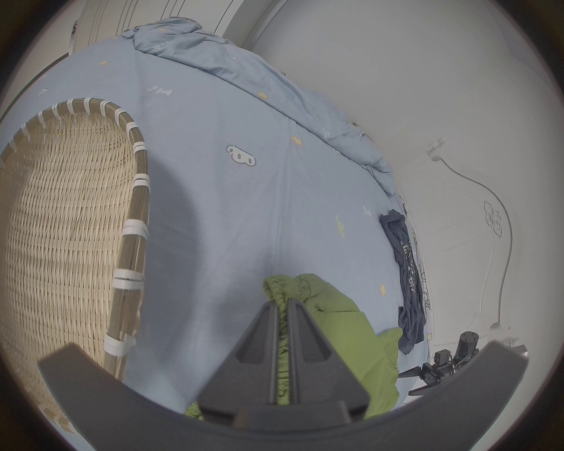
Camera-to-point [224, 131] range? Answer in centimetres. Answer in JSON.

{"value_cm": 22.6}

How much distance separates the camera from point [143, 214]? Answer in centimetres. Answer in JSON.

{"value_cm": 6.3}

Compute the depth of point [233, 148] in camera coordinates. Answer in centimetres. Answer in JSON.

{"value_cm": 22.4}

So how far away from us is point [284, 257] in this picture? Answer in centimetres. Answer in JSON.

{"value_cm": 20.2}

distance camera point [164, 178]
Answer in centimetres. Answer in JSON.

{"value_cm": 14.5}

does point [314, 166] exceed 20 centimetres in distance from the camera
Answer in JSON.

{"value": true}

